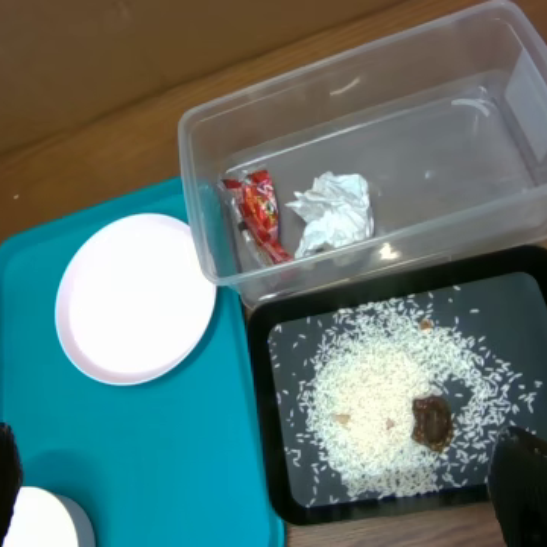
Q1. sideways offset the teal tray @ 143,448 vs gripper
[cm]
A1. 10.8 cm left

Q2. Find: distance between gripper tips and the tissue @ 333,205. [cm]
A2. 37.9 cm

Q3. What's the straight-line gap from fingertip to the red wrapper @ 251,190? [cm]
A3. 43.9 cm

Q4. The black tray @ 515,283 right of the gripper? Return a boolean.
A4. true

Q5. In the direction the gripper is pointing, how far off is the black tray @ 515,283? [cm]
A5. 31.8 cm

